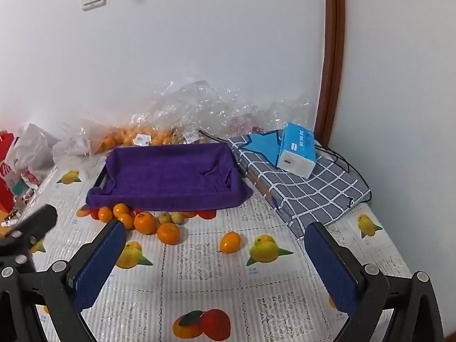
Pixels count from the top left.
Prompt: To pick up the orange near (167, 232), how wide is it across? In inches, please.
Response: Best guess: 1.7 inches.

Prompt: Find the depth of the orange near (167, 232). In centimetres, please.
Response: Roughly 35.4 centimetres from the viewpoint.

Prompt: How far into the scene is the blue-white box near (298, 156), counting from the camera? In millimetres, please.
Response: Depth: 470 millimetres.

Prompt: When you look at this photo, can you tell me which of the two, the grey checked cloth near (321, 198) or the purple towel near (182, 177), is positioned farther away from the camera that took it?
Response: Looks like the purple towel.

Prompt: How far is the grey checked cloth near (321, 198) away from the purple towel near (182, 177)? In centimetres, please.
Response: Roughly 33.2 centimetres.

